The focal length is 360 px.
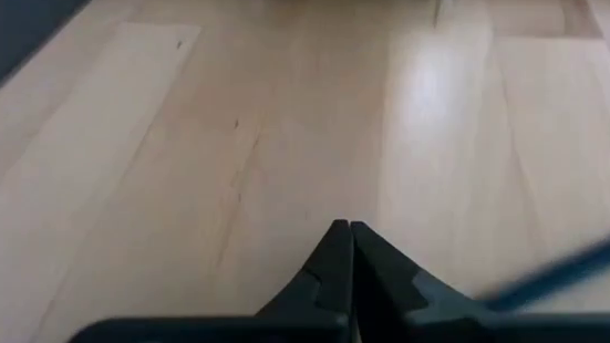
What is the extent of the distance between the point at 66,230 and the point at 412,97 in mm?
147

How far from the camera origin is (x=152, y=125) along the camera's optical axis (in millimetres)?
158

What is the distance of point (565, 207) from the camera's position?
12.4cm

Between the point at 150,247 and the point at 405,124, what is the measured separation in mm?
109

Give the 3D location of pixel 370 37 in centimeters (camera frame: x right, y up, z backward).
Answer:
(3.4, 6.9, -18.4)

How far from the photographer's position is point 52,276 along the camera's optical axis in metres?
0.12

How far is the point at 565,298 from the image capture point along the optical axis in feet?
0.35

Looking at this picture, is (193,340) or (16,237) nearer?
(193,340)

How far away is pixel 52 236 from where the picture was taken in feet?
0.43

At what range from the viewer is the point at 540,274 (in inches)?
4.35

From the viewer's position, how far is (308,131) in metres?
0.15

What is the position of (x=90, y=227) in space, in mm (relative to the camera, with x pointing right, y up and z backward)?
(-77, -20, -132)

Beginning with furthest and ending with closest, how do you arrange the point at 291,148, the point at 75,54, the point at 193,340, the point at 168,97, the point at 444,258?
the point at 75,54
the point at 168,97
the point at 291,148
the point at 444,258
the point at 193,340

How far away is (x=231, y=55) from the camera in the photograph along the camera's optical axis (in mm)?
182

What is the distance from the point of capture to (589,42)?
171 millimetres

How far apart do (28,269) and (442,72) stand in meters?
0.18

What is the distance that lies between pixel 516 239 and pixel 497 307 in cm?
2.6

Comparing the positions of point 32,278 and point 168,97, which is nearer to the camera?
point 32,278

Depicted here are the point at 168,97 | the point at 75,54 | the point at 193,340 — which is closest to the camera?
the point at 193,340

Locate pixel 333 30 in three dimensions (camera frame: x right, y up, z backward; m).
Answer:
(0.015, 0.074, -0.189)

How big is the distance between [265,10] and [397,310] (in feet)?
0.61

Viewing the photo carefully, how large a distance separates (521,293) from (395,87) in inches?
3.84

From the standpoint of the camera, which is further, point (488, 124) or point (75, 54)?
point (75, 54)
